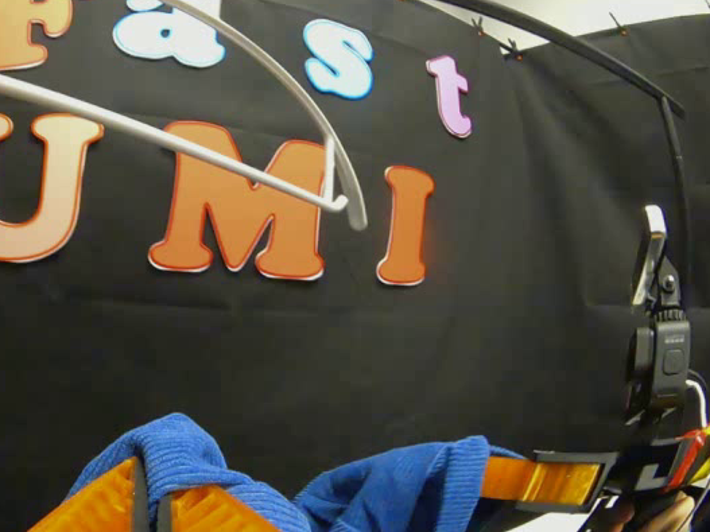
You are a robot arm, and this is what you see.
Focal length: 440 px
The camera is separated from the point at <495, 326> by 1.24 meters.
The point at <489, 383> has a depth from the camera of 1.26 meters.
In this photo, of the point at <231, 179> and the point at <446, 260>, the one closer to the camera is the point at <231, 179>.
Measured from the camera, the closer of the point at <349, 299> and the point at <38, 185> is the point at <38, 185>.
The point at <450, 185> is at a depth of 1.11 meters.
